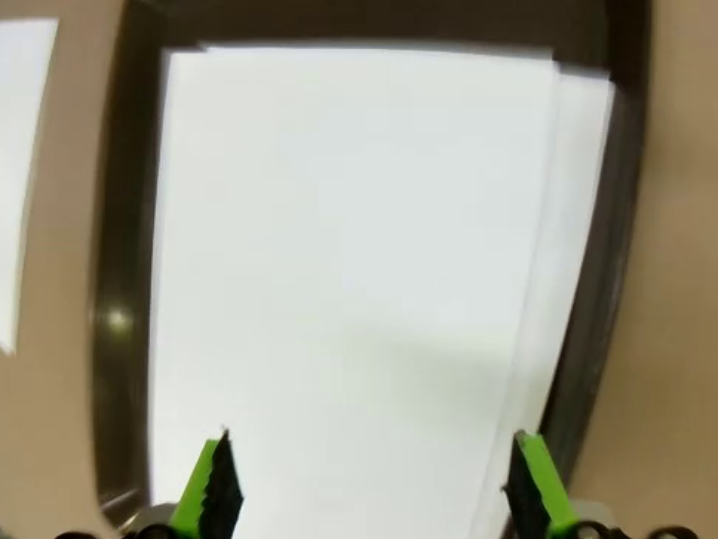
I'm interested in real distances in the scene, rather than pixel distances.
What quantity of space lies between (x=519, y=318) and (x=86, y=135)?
1.014 feet

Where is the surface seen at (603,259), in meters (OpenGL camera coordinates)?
(0.096, 0.005, -0.196)

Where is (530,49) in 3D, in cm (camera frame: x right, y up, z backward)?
(7.2, 9.4, -20.7)

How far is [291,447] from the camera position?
27.7cm

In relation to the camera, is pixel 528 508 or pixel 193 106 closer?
pixel 528 508

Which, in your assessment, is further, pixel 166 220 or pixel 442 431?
pixel 166 220

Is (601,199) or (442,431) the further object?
(442,431)

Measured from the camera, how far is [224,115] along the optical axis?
0.28 metres

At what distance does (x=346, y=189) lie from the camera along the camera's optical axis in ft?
0.82

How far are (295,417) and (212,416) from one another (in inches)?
2.32

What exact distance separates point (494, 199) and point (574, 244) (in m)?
0.04

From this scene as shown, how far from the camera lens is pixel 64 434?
38.2 cm

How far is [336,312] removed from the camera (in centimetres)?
25.9

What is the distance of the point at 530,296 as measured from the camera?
218 mm

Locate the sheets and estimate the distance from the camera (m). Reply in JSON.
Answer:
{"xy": [350, 290], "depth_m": 0.254}

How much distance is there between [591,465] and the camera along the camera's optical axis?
0.21 m

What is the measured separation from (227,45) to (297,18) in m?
0.05

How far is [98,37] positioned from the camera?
329 millimetres
